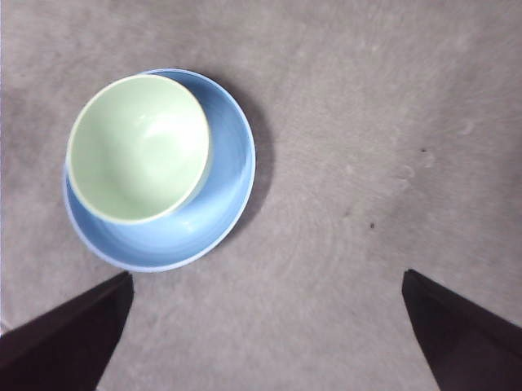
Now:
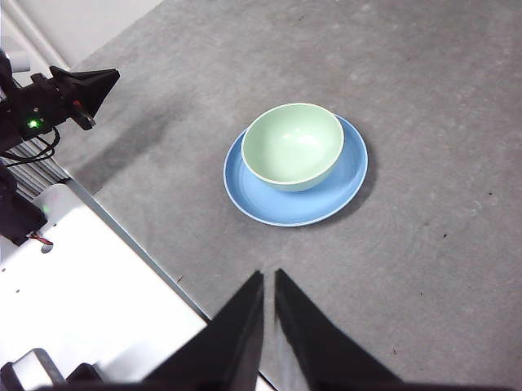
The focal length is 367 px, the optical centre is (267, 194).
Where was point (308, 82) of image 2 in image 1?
[153, 15]
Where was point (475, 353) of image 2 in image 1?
[427, 377]
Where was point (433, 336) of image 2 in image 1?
[375, 366]
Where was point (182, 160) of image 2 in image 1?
[15, 184]
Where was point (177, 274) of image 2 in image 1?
hidden
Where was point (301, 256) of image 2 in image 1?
[201, 294]
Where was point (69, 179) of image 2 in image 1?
out of view
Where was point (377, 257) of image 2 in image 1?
[294, 276]
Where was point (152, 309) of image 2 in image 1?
out of view
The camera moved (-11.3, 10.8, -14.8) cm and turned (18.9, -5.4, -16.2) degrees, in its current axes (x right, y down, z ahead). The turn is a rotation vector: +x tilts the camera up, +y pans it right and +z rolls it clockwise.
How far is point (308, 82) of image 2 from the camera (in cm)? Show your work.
In image 1: (153, 15)
Lens distortion: small
Without the rotation = (153, 15) rotated by (-18.9, 5.4, 16.2) degrees = (231, 132)
Parallax in x = 231 - 308 = -77 px
Pixels from centre = 231 - 267 = -36 px
Depth = (focal length * move right - pixels from centre * move ahead) / parallax = (367 * (-11.3) - (-36) * (-14.8)) / (-77) = (-4147.1 - 532.8) / (-77) = -4679.9 / (-77) = 60.8 cm
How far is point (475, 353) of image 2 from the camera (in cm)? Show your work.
In image 1: (427, 377)
Lens distortion: small
Without the rotation = (427, 377) rotated by (-18.9, 5.4, 16.2) degrees = (427, 645)
Parallax in y = 645 - 353 = 292 px
Pixels from centre = 645 - 194 = 451 px
Depth = (focal length * move down - pixels from centre * move ahead) / parallax = (367 * 10.8 - 451 * (-14.8)) / 292 = (3963.6 - (-6674.8)) / 292 = 10638.4 / 292 = 36.4 cm
